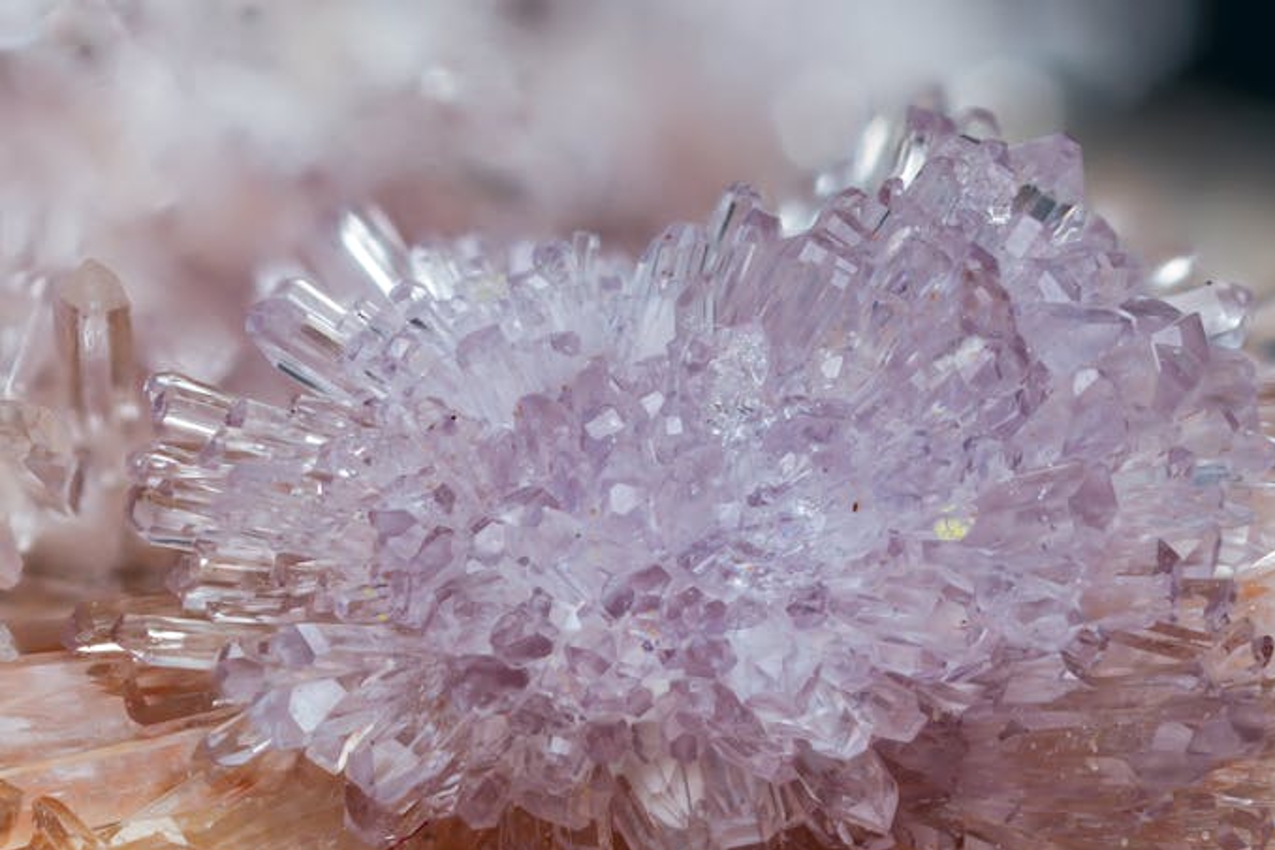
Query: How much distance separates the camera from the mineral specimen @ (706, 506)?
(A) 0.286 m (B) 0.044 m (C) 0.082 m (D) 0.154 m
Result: (B)
